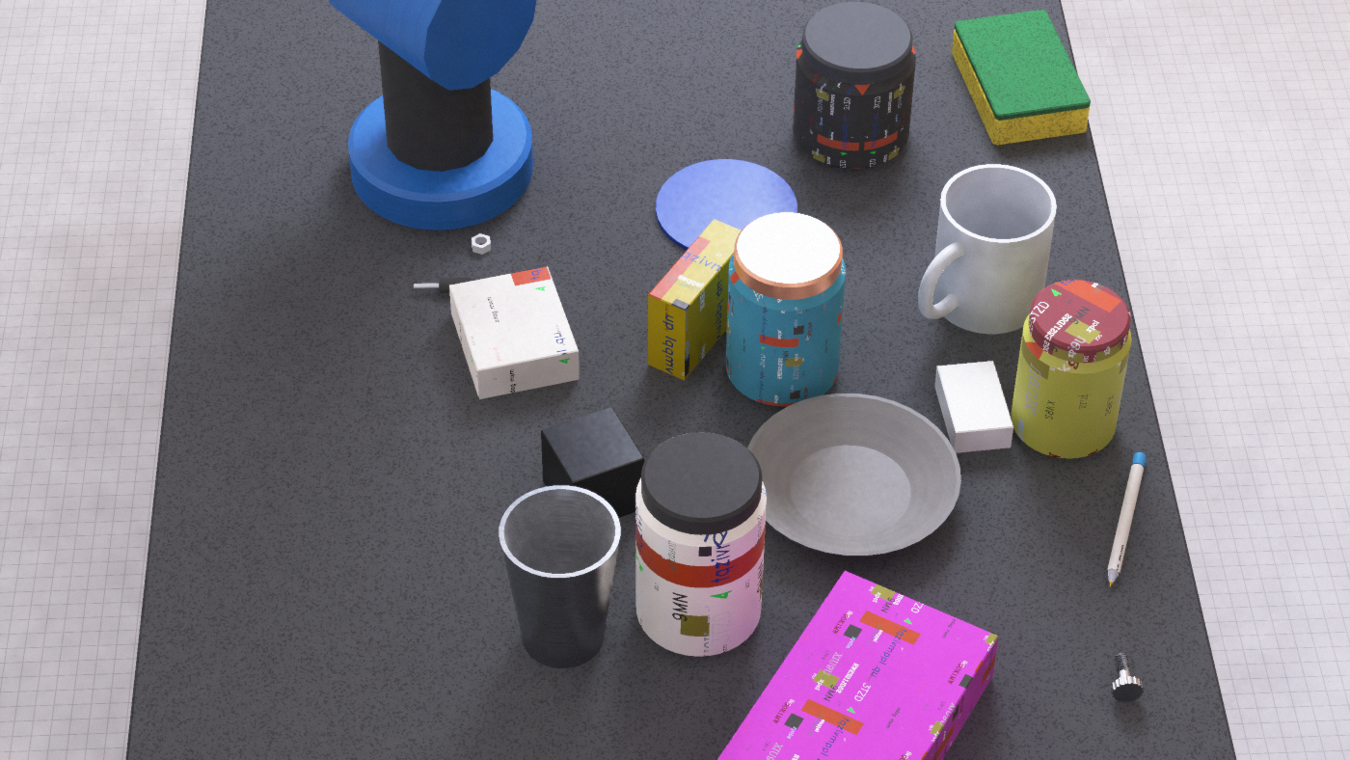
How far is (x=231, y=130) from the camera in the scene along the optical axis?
2.047 metres

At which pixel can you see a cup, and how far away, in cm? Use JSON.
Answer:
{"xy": [560, 546], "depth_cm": 170.3}

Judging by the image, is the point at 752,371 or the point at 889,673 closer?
the point at 889,673

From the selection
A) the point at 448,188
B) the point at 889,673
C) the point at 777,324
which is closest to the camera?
the point at 889,673

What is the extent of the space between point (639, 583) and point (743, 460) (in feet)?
0.353

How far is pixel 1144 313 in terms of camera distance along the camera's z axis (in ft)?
9.195

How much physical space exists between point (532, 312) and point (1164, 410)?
1014 millimetres

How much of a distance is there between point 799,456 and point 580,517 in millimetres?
197

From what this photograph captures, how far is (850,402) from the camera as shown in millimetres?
1836

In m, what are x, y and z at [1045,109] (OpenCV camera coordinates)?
(0.271, -0.198, 2.026)

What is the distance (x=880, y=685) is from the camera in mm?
1646

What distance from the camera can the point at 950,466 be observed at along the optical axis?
1.797 metres

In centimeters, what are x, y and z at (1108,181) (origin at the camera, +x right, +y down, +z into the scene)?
(45.9, -21.0, 293.9)

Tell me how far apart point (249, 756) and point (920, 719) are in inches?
15.76

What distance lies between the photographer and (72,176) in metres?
2.931

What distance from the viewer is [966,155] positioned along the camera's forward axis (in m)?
2.035

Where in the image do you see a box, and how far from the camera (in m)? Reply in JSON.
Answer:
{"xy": [514, 333], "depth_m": 1.864}

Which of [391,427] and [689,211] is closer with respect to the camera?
[391,427]

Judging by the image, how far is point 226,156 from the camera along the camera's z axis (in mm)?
2027
